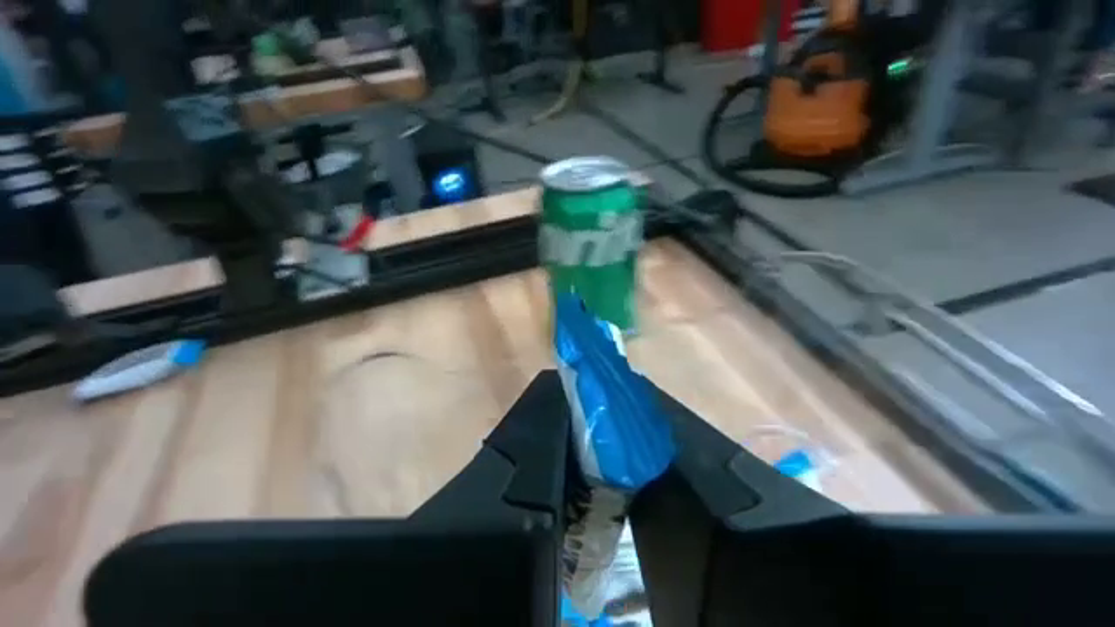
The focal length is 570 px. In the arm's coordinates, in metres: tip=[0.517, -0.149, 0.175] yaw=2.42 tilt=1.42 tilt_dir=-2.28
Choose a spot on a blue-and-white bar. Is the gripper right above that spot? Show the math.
Blue-and-white bar: pixel (607, 404)
Going straight down, the gripper lands: below the picture
Gap right in the picture ≈ -0.001 m
Gap up in the picture ≈ -0.021 m, ignoring height (the point only appears above the landing spot because of the viewpoint)
Picture right, in the arm's axes = (cos(yaw), sin(yaw)) = (cos(2.42), sin(2.42)) = (-0.751, 0.661)
Picture up, in the arm's axes = (-sin(yaw), cos(yaw)) = (-0.661, -0.751)
Move = gap right * picture right + gap up * picture up = -0.001 * (-0.751, 0.661) + (-0.021) * (-0.661, -0.751) = (0.015, 0.015) m
Target = tip + move = (0.517, -0.149) + (0.015, 0.015) = (0.532, -0.134) m
Length of the move = sqrt(0.015^2 + 0.015^2) = 0.021 m
Lined up (within 0.02 m)? 0.021 >= 0.02, so no
